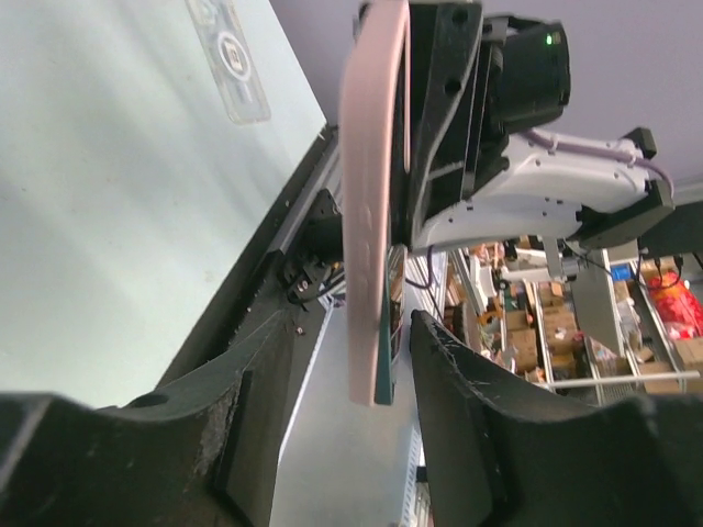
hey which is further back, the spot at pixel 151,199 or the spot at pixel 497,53 spot at pixel 151,199
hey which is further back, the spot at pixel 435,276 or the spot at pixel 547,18 spot at pixel 435,276
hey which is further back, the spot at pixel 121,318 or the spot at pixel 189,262 spot at pixel 189,262
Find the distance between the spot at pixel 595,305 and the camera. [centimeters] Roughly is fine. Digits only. 103
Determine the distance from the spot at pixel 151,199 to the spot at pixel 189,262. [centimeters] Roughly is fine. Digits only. 6
